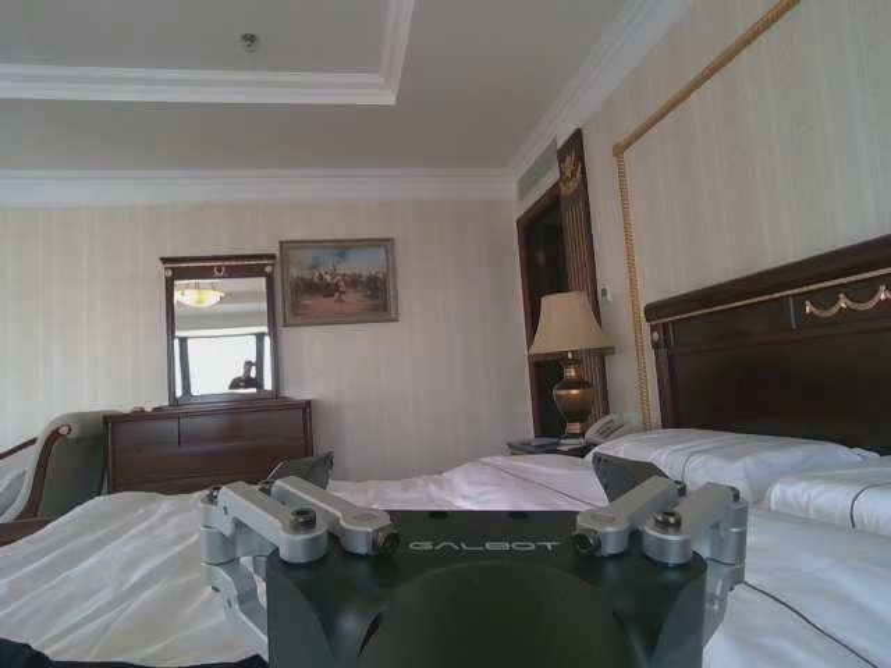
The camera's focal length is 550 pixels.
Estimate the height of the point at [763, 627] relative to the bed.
0.0 cm
